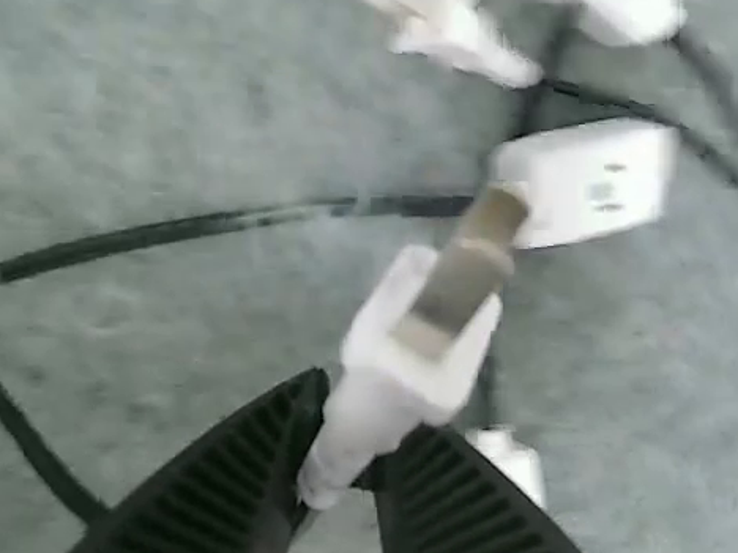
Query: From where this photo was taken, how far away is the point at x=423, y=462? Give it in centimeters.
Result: 10.9 centimeters.
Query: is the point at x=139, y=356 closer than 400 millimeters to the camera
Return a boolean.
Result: True
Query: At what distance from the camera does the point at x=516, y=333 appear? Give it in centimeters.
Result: 23.3 centimeters.
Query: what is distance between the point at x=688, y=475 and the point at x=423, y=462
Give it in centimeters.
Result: 20.5 centimeters.
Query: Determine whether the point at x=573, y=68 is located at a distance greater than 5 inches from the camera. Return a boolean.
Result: True
